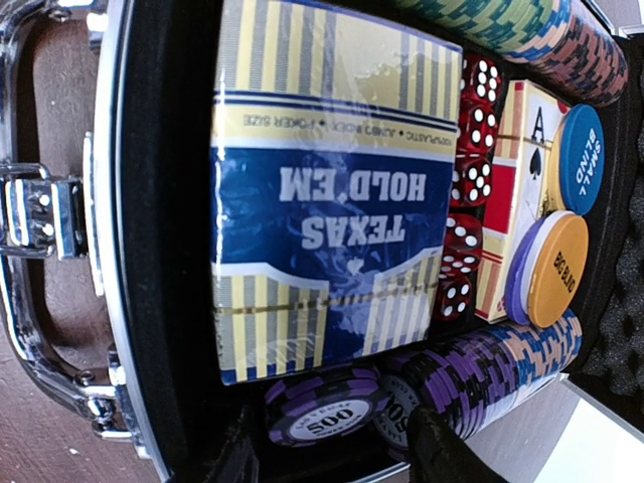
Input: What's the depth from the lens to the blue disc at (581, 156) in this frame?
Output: 4.4 inches
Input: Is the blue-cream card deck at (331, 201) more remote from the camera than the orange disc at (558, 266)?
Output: No
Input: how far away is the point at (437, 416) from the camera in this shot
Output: 3.2 inches
